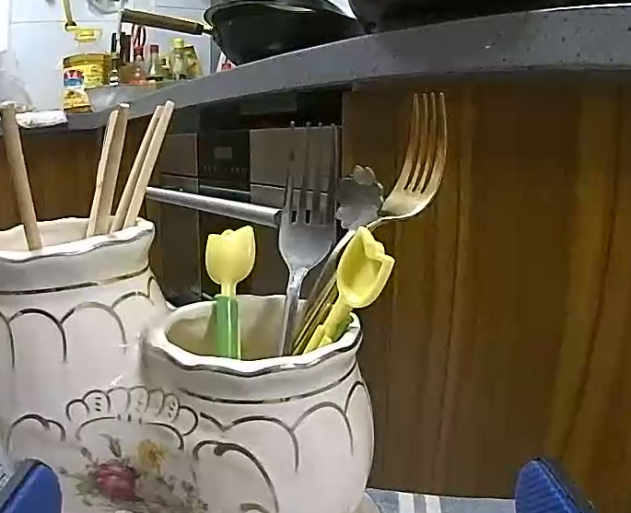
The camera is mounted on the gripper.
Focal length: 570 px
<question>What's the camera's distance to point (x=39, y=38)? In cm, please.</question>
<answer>174.9 cm</answer>
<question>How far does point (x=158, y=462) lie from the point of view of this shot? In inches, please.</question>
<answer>7.5 in</answer>
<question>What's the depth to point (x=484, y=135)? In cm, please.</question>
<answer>45.1 cm</answer>
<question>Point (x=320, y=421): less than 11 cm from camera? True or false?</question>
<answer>false</answer>
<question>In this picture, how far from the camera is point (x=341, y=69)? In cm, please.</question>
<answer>54.9 cm</answer>
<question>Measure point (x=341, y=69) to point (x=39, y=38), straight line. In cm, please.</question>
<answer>167.5 cm</answer>
